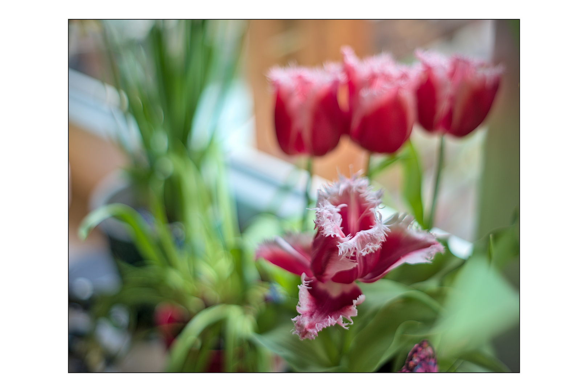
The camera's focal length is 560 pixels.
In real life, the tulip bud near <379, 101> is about 6.4 cm long.
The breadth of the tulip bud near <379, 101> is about 4.3 cm.
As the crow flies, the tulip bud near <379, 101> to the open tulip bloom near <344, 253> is 10.7 cm.
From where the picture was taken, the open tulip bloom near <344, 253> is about 31.1 cm away.
